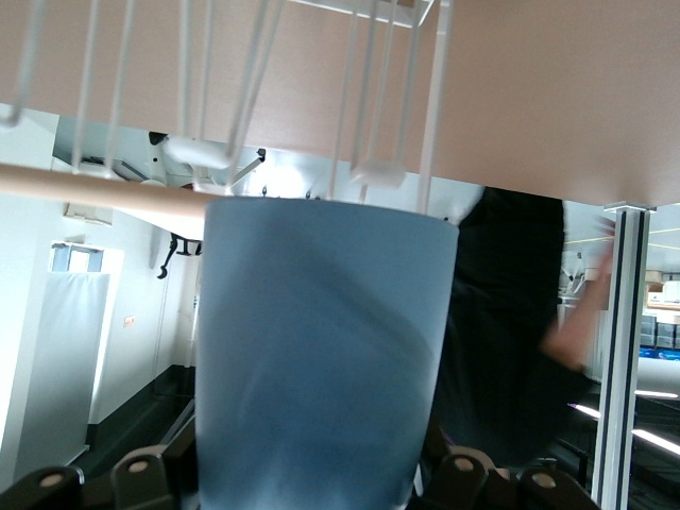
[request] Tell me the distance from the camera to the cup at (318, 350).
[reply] 9.7 centimetres
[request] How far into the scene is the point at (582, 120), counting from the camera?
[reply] 41.3 centimetres
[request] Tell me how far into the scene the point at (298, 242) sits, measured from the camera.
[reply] 9.4 centimetres
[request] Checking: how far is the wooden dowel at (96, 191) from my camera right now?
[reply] 18.4 centimetres
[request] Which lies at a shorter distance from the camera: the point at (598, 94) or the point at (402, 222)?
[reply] the point at (402, 222)
